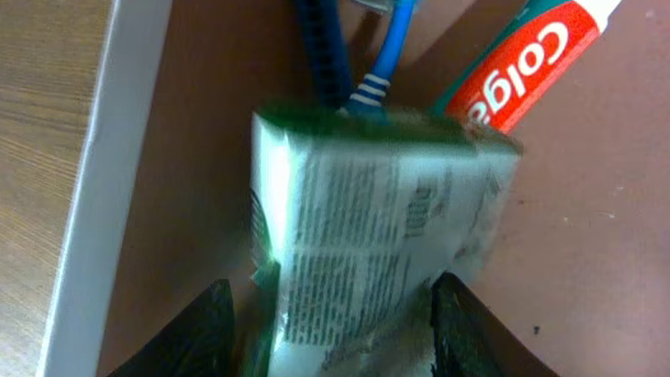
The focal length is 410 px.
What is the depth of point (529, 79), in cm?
10.9
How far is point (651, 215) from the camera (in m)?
0.111
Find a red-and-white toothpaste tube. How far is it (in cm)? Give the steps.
Position in the image: (558, 23)
Edges: (522, 10), (574, 59)
Span in the image = √((574 − 522)² + (59 − 10)²) = 71 px
Physical span ≈ 1.9 cm
Distance = focal length × physical span ÷ span in the image = 410 × 1.9 ÷ 71 = 11.0 cm
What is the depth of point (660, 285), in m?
0.109
